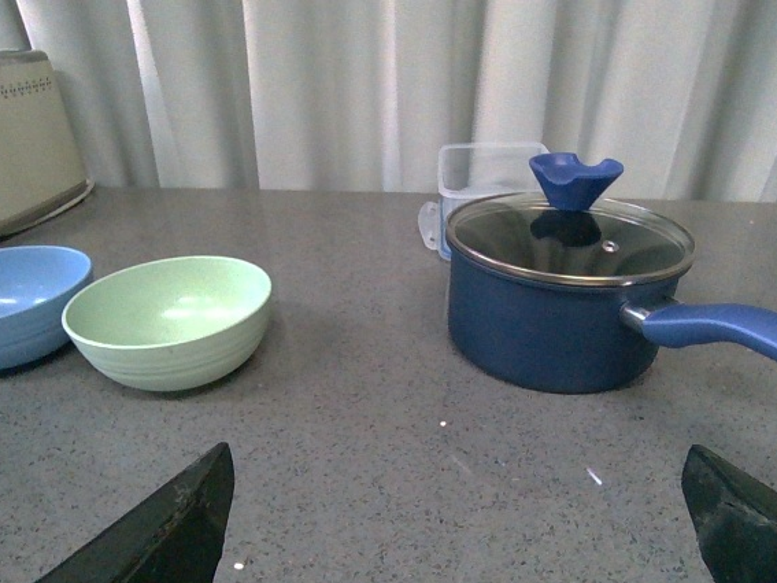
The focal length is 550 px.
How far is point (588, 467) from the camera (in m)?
0.314
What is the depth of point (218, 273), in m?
0.433
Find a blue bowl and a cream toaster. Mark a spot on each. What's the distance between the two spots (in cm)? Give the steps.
Blue bowl: pixel (21, 287), depth: about 46.0 cm
Cream toaster: pixel (23, 163), depth: about 65.5 cm
Gap in the image plane: about 21.5 cm
Depth gap = 65.5 - 46.0 = 19.5 cm
Total distance = sqrt(gap in the image plane^2 + depth gap^2) = sqrt(21.5^2 + 19.5^2) = 29.0 cm
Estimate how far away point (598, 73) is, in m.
0.692
